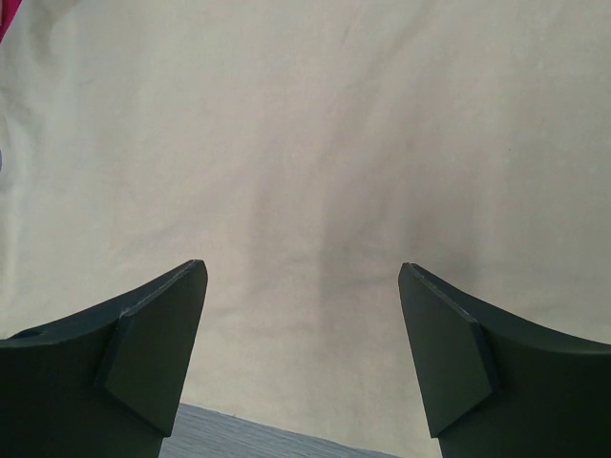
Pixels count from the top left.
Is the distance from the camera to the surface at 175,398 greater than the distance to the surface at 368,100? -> no
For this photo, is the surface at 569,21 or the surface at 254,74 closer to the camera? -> The surface at 569,21 is the nearer one.
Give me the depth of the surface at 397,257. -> The camera is 224 mm from the surface at 397,257.
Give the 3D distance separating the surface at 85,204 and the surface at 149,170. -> I'd say 91 mm.
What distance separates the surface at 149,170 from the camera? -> Looks like 327 mm.
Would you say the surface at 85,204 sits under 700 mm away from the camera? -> yes
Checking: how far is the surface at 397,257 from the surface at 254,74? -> About 176 mm, straight-line.
